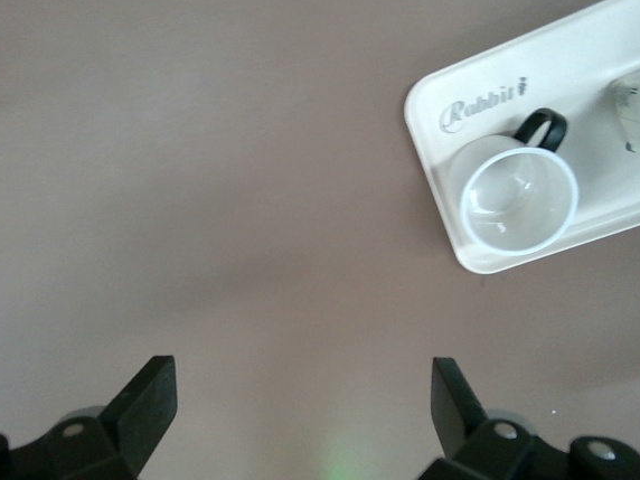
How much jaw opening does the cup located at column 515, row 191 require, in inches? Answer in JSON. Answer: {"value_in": 4}
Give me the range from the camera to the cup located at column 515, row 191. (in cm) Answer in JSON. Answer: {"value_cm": 44}
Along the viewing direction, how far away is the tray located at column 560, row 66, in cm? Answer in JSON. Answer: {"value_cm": 40}
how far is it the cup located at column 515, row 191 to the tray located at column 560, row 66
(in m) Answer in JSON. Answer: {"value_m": 0.12}
